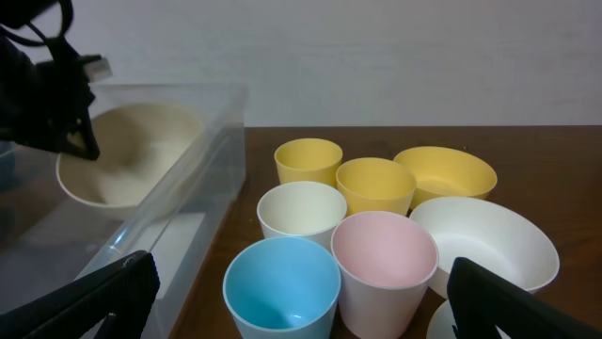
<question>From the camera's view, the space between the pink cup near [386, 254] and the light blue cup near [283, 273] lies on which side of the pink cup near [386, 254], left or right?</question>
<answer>Left.</answer>
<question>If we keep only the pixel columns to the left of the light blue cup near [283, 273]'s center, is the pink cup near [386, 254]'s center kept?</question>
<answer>No.</answer>
